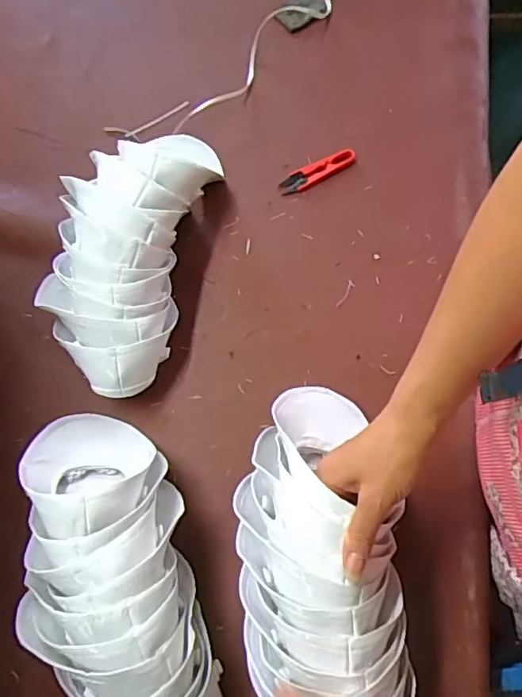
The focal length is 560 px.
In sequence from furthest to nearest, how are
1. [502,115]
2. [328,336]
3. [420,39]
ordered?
1. [502,115]
2. [420,39]
3. [328,336]

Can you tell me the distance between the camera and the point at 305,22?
77.3 centimetres

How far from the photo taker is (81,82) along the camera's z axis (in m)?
0.747

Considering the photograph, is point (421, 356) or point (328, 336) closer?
point (421, 356)

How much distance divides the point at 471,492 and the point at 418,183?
14.64 inches

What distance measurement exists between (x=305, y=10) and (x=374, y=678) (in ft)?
2.587

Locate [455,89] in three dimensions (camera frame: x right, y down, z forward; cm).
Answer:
(25.4, -33.7, 72.3)

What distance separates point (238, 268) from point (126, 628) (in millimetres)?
395

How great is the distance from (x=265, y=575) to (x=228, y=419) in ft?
0.619

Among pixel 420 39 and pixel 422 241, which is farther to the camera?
pixel 420 39

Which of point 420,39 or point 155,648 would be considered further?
point 420,39

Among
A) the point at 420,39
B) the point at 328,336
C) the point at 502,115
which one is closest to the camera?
the point at 328,336

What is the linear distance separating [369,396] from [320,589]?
224 mm

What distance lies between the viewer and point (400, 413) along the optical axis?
1.386 feet

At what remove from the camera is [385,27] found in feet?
2.483

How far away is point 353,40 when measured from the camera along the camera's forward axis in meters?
0.757

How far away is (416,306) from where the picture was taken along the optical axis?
63.5cm

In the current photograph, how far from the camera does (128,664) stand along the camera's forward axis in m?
0.446

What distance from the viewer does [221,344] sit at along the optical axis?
2.070 feet

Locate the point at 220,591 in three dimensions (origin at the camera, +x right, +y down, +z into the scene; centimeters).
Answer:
(-3.9, 23.8, 54.6)

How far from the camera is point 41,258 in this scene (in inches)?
26.88

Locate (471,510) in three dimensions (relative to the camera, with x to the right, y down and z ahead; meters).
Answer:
(0.212, 0.163, 0.559)

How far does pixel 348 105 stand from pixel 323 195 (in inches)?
5.77
